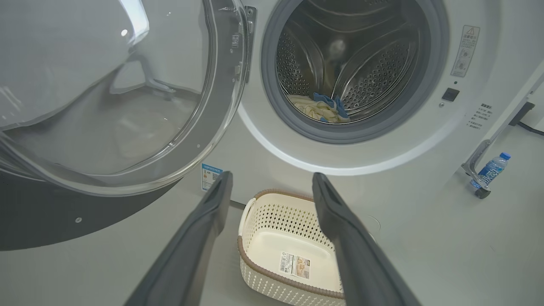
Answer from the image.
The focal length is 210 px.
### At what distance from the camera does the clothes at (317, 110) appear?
~23.4 inches

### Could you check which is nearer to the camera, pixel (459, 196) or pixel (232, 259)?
pixel (232, 259)

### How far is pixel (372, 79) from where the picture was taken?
~27.1 inches

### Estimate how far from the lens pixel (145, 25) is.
~8.5 inches

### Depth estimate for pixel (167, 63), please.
~10.1 inches

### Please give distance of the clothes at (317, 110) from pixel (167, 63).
~16.9 inches

